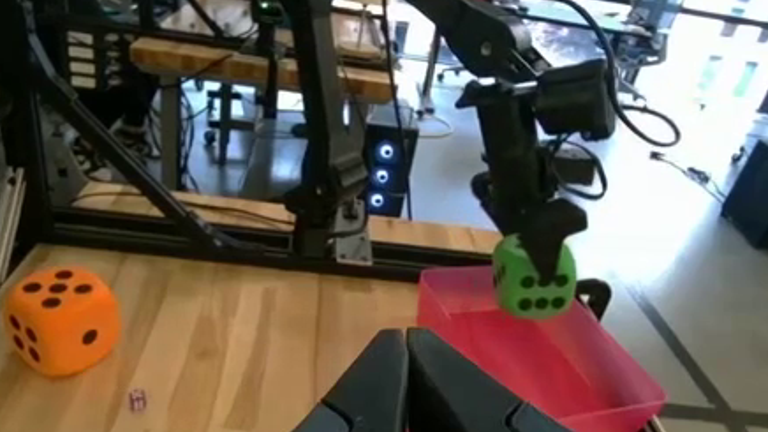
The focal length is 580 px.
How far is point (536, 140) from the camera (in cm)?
59.0
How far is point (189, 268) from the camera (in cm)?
75.6
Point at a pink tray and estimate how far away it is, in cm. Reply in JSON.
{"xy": [553, 357], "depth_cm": 71.8}
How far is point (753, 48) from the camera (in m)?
4.508
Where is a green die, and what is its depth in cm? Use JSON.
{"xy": [531, 298], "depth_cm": 62.8}
